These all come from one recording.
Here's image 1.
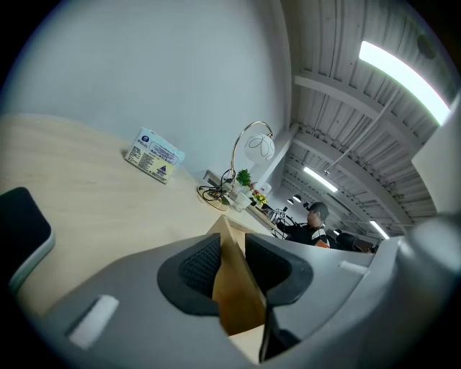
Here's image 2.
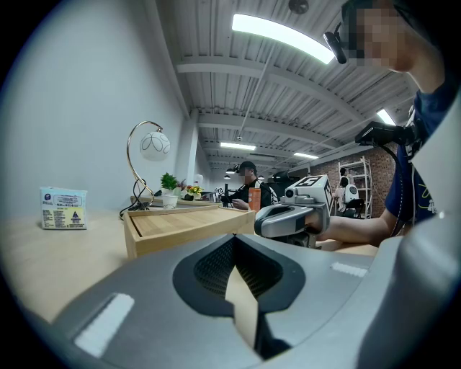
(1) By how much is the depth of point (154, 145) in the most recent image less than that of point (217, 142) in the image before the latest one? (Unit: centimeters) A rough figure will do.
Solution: 86 cm
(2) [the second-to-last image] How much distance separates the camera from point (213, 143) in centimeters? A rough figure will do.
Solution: 119 cm
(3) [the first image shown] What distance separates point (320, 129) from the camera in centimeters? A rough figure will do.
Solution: 201 cm
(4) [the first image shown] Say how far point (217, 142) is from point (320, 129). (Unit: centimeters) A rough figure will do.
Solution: 251 cm
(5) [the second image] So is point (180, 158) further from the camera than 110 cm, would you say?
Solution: yes
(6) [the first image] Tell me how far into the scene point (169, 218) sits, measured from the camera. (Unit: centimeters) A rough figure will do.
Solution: 18 cm
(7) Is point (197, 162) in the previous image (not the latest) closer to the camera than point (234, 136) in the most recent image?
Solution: yes
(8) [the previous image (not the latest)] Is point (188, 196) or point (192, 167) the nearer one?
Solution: point (188, 196)
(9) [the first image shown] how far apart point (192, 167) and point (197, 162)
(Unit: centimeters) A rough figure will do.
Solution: 8 cm
